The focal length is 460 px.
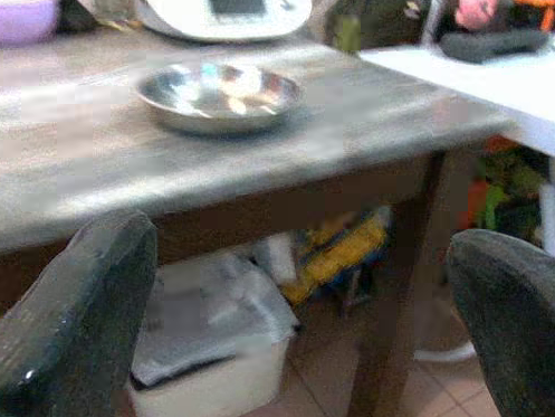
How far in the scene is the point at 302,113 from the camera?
46.1 centimetres

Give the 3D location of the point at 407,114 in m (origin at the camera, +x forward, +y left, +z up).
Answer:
(0.475, -0.136, 0.099)

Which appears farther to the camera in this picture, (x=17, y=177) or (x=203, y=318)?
(x=203, y=318)

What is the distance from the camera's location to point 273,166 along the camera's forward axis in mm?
364

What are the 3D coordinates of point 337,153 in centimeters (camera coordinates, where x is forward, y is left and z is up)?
(39.0, -5.2, 4.7)

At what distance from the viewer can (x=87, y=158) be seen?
0.362 meters

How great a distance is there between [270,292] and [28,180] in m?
0.615

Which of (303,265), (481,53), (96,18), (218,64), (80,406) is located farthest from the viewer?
(303,265)

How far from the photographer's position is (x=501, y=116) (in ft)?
1.597

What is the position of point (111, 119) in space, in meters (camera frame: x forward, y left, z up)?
(0.432, 0.160, 0.086)

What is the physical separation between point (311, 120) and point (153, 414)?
62.7 centimetres

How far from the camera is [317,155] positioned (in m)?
0.383

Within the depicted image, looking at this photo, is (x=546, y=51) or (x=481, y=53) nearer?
(x=481, y=53)

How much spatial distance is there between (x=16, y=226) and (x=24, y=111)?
0.209 m

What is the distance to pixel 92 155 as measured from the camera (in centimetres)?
36.6

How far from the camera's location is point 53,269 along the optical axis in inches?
2.76

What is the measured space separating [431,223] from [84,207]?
1.327 ft

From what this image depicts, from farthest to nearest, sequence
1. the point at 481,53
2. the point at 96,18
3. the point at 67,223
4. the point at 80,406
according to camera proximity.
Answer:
the point at 96,18, the point at 481,53, the point at 67,223, the point at 80,406

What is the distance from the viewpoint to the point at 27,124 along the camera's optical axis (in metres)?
0.416

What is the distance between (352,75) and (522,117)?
21.4 cm

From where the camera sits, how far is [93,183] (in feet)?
1.077

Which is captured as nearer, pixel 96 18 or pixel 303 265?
pixel 96 18

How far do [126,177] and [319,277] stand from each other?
2.312 feet
